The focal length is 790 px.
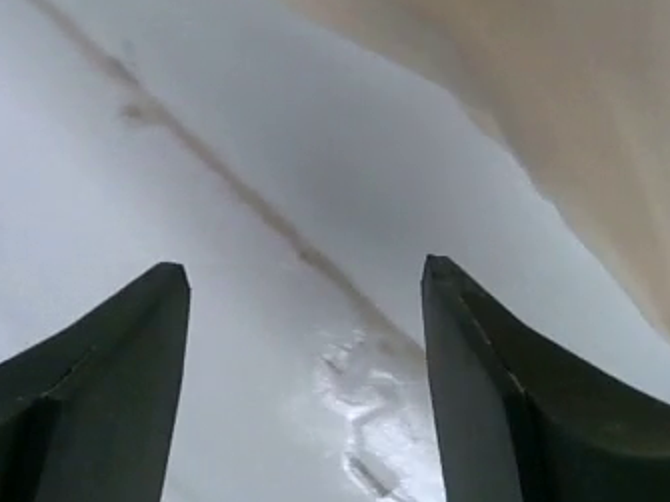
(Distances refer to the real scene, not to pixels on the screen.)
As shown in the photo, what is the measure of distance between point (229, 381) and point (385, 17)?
157mm

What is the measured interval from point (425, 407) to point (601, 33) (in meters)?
0.136

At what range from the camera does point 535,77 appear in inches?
8.16

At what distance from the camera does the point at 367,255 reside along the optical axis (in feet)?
0.840

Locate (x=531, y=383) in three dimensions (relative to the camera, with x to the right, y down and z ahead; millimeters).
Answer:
(21, 14, 88)

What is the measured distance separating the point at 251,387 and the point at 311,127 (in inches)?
4.35

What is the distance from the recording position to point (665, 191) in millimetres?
205

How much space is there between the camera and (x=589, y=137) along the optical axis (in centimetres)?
20.8

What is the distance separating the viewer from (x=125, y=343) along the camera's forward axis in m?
0.105

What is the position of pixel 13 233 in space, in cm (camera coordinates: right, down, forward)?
(-13.8, -0.8, 33.7)

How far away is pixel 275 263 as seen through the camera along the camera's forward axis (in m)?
0.276

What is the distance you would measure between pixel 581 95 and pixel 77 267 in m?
0.215

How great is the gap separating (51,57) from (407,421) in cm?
18.3

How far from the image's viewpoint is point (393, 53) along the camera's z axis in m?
0.223

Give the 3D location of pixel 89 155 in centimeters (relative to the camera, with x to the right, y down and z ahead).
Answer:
(-9.3, -3.6, 29.7)

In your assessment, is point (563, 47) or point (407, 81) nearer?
point (563, 47)

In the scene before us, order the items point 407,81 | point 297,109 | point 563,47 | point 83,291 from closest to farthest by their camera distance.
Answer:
point 563,47
point 407,81
point 297,109
point 83,291

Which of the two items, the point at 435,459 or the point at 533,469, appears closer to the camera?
the point at 533,469

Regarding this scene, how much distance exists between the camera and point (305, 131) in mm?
248

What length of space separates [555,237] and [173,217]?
0.138 m

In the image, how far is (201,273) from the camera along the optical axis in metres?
0.294

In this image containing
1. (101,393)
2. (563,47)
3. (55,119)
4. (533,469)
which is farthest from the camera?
(55,119)

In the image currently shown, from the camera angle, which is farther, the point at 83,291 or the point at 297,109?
the point at 83,291
